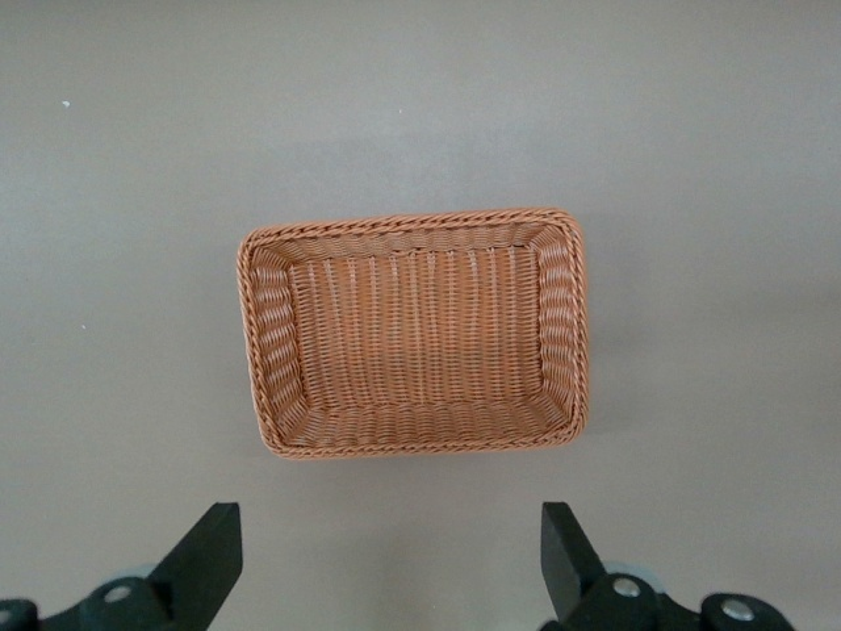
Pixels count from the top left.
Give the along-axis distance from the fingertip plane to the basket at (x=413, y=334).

410 mm

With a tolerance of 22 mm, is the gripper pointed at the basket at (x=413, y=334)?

yep

